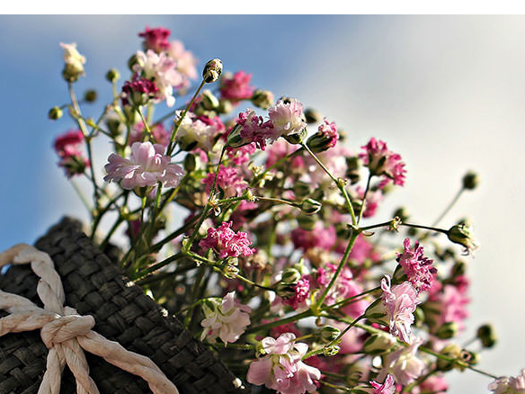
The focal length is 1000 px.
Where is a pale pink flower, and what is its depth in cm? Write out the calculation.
Location: (143, 167)
Edge pixels: (105, 166), (182, 168)
Size in the image = sqrt((182 - 105)^2 + (168 - 166)^2) = 77 px
True size ≈ 1.1 cm
Depth = focal length * true size / size in the image = 1000 * 1.1 / 77 = 14.3 cm
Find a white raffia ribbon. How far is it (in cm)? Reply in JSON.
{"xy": [72, 353], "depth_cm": 14.8}
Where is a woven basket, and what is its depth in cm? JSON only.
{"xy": [144, 329], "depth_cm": 15.0}
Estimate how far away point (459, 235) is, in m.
0.15
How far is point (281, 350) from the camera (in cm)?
14.7
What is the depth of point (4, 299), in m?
0.15
